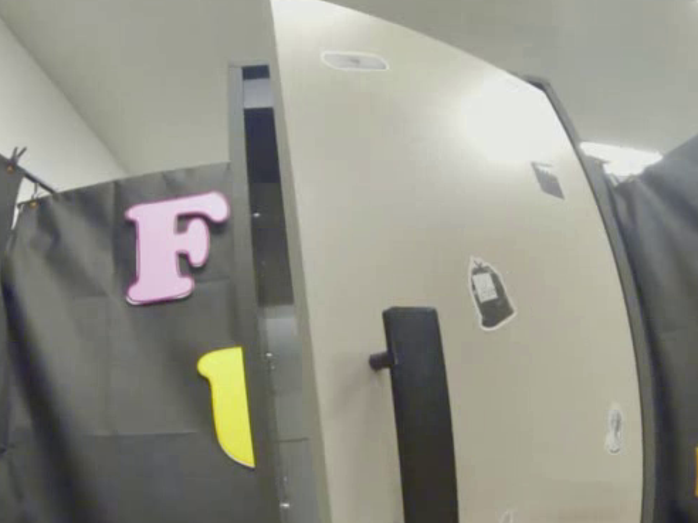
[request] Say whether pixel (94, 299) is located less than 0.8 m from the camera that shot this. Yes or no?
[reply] no
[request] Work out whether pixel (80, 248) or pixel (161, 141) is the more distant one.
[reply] pixel (161, 141)
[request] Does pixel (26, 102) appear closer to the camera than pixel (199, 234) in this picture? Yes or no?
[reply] no
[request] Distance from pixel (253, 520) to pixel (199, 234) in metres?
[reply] 0.790 m
